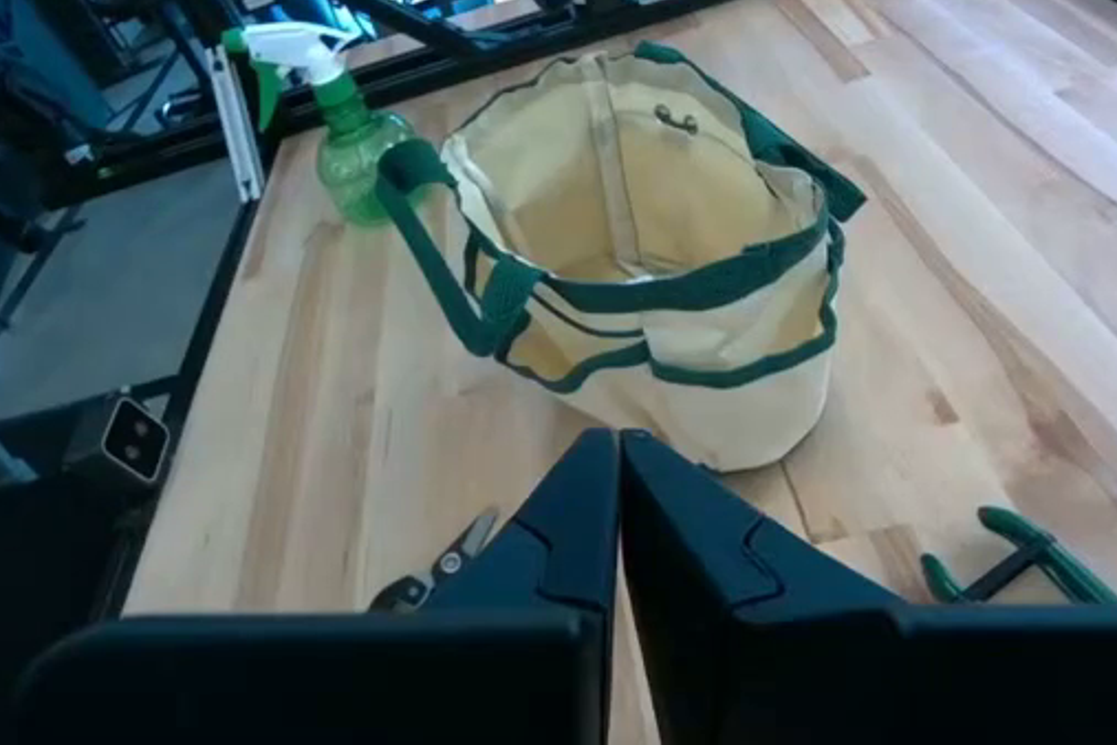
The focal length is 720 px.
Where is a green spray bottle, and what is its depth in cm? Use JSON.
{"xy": [287, 47], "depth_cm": 51.0}
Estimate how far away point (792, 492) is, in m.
0.337
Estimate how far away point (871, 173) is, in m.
0.476
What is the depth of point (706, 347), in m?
0.268
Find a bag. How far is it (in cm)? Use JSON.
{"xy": [640, 285], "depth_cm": 25.5}
